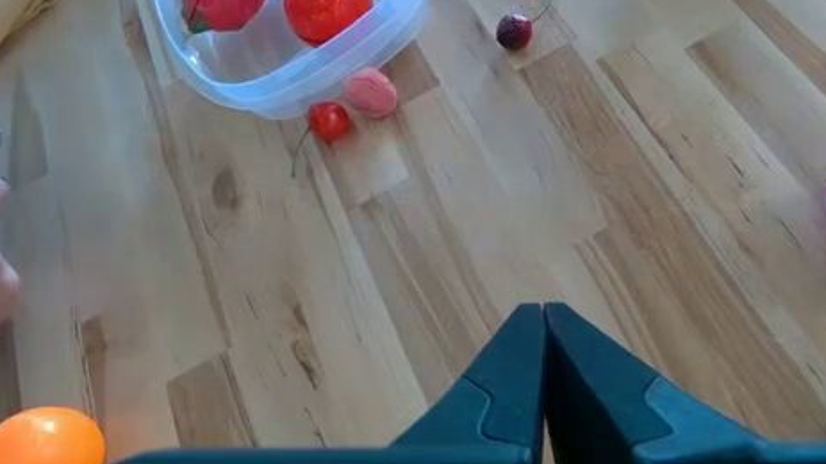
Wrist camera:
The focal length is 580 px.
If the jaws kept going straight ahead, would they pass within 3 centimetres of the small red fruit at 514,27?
Nope.
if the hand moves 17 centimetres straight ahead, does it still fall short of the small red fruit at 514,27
Yep.
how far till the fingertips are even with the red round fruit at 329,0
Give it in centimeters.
The red round fruit at 329,0 is 30.2 centimetres ahead.
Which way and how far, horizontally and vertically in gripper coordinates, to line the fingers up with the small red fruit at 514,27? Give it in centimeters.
Aligning the claw with the small red fruit at 514,27 in gripper coordinates takes 0.6 centimetres right and 4.7 centimetres up.
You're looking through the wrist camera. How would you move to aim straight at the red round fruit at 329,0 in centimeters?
11.3 centimetres left and 6.3 centimetres up should do it.
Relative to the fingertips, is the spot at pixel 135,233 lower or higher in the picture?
The spot at pixel 135,233 is higher in the picture.
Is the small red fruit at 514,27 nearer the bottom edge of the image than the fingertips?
Nope.
